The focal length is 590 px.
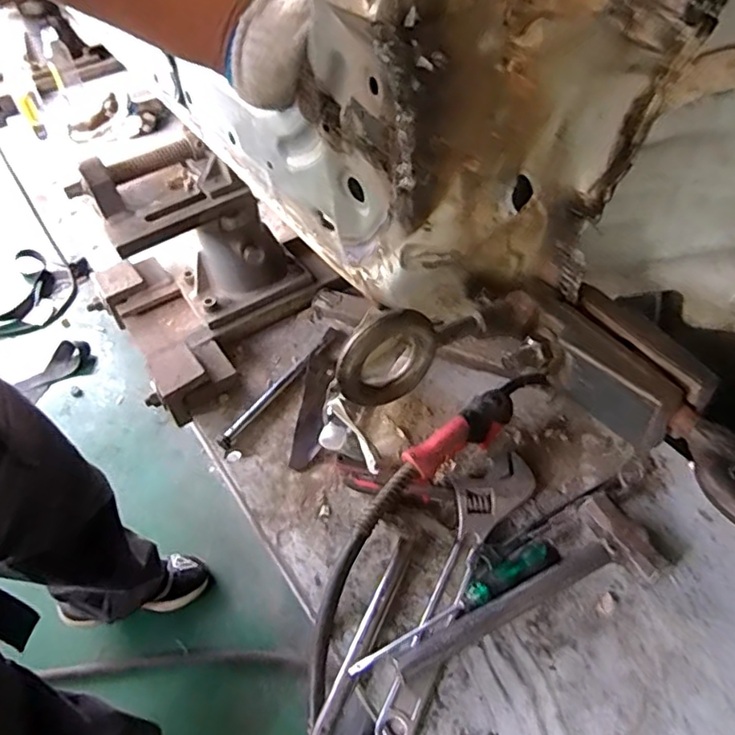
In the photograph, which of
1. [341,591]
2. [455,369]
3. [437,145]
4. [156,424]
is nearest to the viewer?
[437,145]

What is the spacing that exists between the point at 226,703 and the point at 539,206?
1.06m

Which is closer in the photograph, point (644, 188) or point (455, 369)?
point (644, 188)

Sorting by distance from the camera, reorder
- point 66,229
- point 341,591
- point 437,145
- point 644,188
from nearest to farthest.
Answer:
point 437,145
point 644,188
point 341,591
point 66,229

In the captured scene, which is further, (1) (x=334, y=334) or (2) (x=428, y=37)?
(1) (x=334, y=334)

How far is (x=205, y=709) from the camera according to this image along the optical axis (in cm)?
106.9

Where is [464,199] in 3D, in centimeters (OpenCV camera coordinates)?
(5.7, -10.0, 35.1)

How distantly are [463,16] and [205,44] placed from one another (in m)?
0.20

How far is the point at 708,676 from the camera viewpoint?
604 mm

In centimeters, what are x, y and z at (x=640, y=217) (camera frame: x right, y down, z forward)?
(19.6, -10.8, 42.5)

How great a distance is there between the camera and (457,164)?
1.079 feet

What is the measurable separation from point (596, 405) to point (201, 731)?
1022 mm

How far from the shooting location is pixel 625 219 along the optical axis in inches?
16.82

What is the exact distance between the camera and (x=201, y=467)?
57.33 inches

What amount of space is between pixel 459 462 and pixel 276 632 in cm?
62.0

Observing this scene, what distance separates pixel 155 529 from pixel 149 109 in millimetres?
976

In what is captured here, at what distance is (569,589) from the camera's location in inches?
26.26

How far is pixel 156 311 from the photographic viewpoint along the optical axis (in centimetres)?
97.7

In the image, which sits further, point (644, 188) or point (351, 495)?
point (351, 495)

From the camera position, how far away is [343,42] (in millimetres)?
328

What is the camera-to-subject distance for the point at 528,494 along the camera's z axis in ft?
2.37

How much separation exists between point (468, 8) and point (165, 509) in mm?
1267

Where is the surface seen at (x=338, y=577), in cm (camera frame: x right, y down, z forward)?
(-3.5, 24.8, 69.7)
